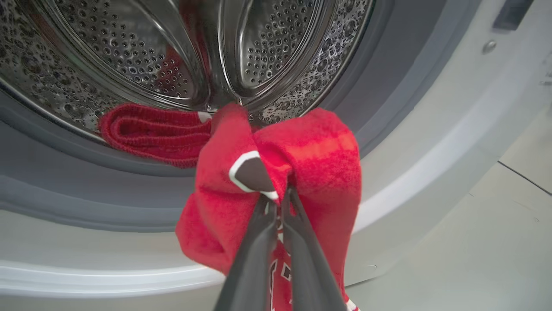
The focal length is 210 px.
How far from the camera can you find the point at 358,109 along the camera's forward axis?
149mm

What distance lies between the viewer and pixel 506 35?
11.4cm

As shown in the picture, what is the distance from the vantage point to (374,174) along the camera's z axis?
0.175 metres

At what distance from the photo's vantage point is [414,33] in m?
0.114

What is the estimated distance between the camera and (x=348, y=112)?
6.19 inches

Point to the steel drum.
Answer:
[129,52]

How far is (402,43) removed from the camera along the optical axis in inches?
4.74
